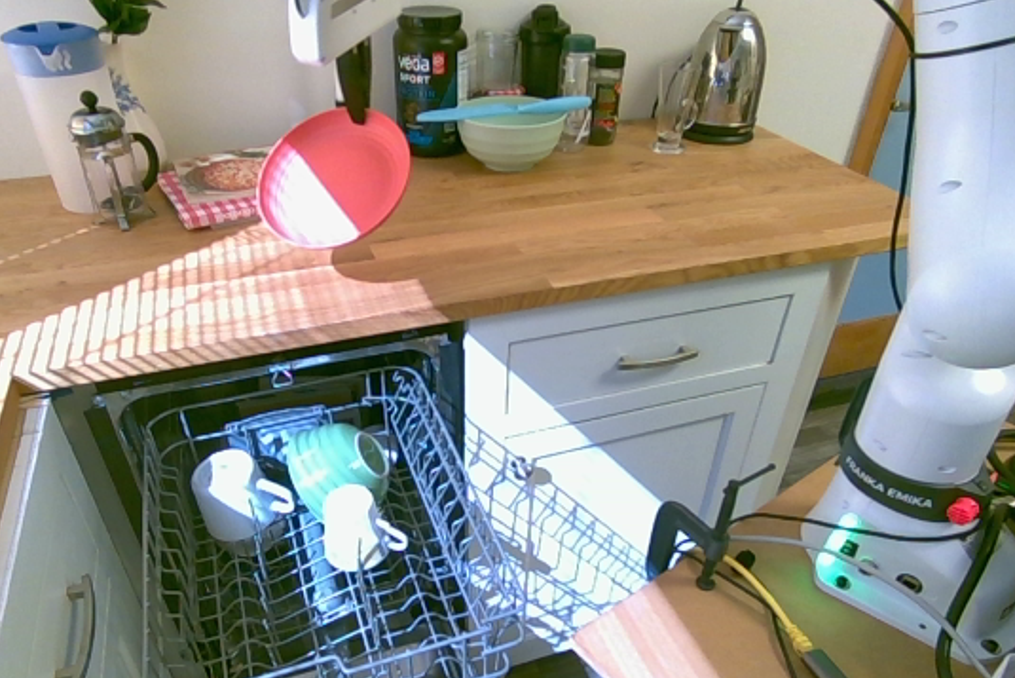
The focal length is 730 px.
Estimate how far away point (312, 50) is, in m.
0.76
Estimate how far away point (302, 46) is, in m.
0.76
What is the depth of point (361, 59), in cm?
85.1
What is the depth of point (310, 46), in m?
0.76
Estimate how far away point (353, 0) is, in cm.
79.4
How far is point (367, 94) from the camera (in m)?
0.89
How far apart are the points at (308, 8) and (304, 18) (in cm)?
1.0
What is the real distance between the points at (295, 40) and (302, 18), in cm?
2.5
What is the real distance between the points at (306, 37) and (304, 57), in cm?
2.1
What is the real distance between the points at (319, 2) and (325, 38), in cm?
3.5
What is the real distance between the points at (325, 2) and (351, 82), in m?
0.12
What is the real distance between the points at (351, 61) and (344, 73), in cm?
2.1
